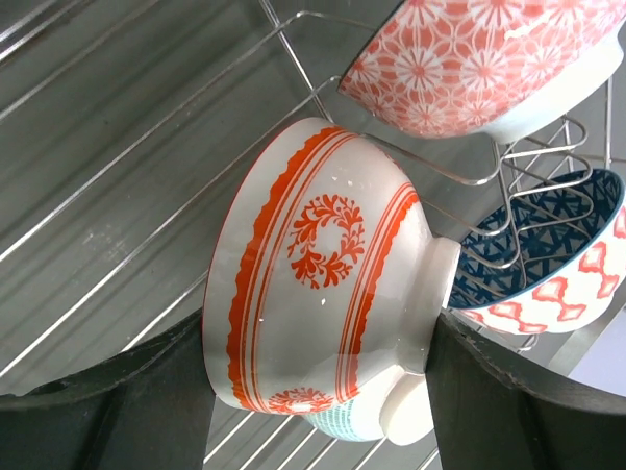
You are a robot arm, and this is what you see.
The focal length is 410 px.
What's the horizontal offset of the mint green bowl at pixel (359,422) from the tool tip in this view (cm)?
1.8 centimetres right, approximately.
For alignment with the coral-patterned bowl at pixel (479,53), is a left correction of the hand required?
nope
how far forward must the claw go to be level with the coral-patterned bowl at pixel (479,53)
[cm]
Approximately 3.2 centimetres.
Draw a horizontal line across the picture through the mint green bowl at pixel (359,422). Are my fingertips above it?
Yep.
